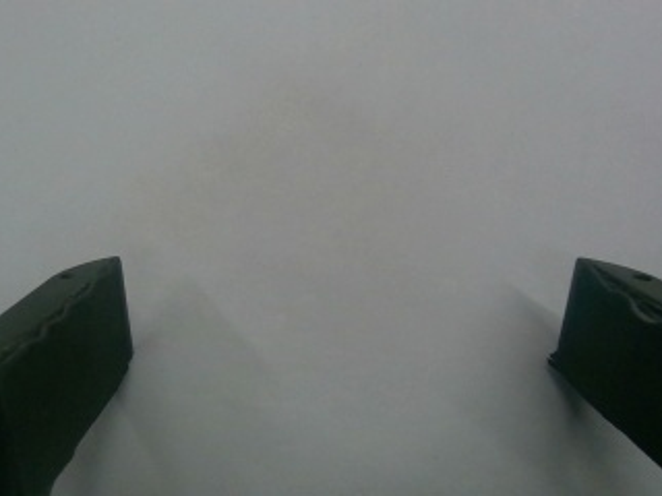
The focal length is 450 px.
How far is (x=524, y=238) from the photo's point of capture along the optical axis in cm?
11.1

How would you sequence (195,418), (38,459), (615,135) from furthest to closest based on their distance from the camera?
(615,135) > (195,418) > (38,459)

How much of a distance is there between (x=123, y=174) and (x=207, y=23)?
5.8 cm

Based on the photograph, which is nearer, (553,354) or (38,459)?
(38,459)

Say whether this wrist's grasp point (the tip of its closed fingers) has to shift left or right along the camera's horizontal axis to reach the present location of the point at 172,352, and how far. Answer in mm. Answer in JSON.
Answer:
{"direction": "left", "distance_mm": 36}

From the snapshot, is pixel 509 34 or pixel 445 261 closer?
pixel 445 261

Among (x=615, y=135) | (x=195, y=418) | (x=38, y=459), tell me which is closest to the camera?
(x=38, y=459)

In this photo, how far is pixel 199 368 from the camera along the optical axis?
0.093 meters

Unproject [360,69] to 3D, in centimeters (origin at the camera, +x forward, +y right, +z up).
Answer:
(13.2, 0.9, 5.3)

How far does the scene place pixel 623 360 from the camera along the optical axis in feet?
0.241

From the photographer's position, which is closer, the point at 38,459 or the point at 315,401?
the point at 38,459

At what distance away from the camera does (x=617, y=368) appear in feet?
0.244

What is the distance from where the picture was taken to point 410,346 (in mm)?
98

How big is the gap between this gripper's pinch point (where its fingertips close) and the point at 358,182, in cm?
2.4

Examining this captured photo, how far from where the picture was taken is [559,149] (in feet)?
0.405

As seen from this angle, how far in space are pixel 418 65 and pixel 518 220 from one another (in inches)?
2.20

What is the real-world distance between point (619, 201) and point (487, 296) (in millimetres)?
45

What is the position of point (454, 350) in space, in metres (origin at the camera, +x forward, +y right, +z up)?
(0.098, 0.026, -0.022)

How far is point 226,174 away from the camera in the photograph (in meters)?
0.115

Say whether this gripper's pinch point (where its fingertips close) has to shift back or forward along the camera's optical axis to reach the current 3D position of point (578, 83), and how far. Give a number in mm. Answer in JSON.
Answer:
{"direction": "forward", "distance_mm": 22}

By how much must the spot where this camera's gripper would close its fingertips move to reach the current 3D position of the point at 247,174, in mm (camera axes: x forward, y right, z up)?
(2, -23, 25)

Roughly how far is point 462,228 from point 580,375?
4.2 cm

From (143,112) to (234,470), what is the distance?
9.4cm

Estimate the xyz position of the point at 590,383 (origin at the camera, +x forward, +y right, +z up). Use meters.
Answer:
(0.080, 0.044, -0.023)

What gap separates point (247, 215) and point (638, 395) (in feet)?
0.274

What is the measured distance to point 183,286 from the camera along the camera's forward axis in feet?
0.331

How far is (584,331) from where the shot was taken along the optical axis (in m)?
0.080
